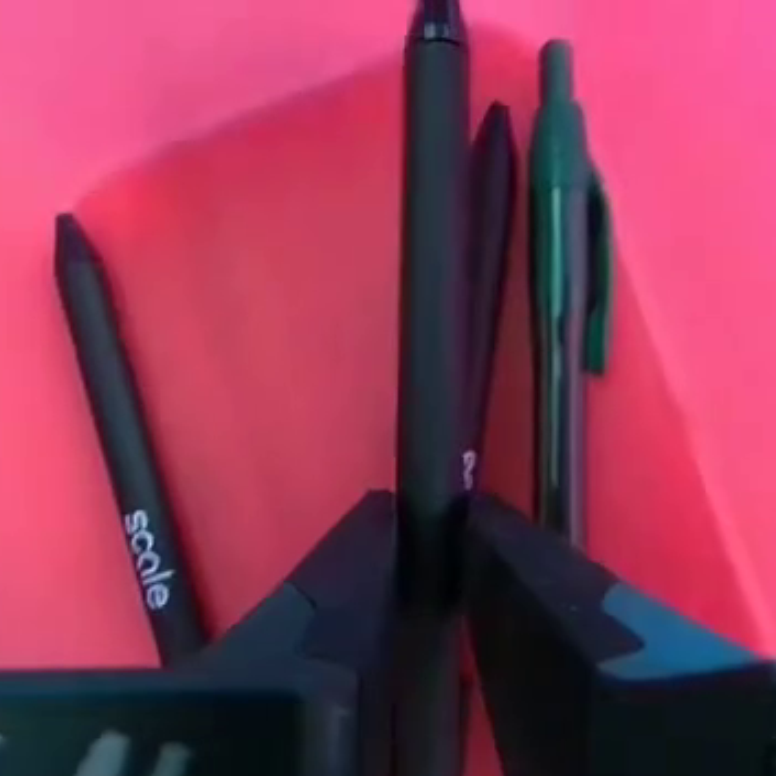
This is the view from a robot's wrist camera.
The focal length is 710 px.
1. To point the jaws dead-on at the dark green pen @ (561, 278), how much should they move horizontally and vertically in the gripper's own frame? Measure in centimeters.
right: 2.3, up: 3.2
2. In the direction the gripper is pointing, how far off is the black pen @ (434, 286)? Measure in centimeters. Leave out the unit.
0.7
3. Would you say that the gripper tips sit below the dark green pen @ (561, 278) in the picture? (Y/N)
Y
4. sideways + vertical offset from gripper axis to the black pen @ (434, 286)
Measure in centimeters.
left: 0.1, up: 3.4
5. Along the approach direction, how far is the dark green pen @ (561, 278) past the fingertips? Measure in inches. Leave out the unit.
1.0
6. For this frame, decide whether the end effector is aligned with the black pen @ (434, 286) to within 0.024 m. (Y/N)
N
